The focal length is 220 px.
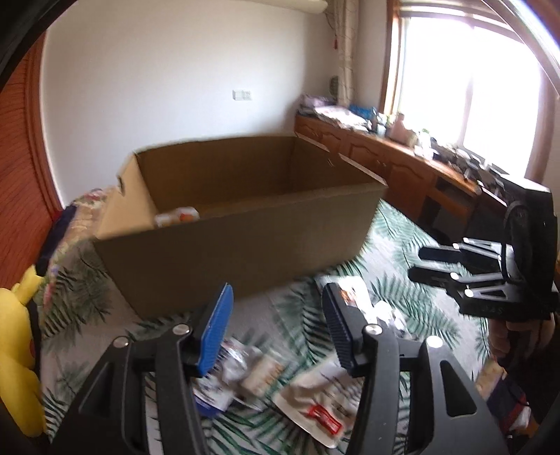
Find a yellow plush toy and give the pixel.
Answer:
(18, 350)

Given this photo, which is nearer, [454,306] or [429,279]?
[429,279]

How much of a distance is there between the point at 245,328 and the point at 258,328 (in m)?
0.013

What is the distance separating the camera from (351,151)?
5.024 feet

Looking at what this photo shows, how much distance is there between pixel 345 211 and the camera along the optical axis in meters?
0.218

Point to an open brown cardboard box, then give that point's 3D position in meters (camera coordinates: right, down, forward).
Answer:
(245, 238), at (-0.027, 0.005, 0.179)

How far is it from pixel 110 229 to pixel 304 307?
0.219 m

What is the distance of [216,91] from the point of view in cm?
153.5

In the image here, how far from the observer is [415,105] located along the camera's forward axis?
4.311ft

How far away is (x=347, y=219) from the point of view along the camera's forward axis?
229mm

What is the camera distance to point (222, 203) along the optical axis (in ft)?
1.304

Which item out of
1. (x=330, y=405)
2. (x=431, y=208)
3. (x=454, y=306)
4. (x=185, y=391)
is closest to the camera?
(x=185, y=391)

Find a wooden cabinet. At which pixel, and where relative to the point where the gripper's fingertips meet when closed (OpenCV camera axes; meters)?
(403,165), offset (0.793, -0.464, 1.024)

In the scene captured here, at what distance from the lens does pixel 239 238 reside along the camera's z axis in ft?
0.574

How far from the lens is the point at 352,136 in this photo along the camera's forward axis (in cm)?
146.4

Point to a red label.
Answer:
[326,421]

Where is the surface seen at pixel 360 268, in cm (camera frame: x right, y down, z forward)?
(11.8, 5.1, 29.0)

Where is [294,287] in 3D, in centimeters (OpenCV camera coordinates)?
(2.0, 6.7, 25.7)

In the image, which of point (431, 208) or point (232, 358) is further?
point (431, 208)

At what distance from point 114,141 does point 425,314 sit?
2.145 m

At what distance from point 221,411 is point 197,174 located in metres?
0.348
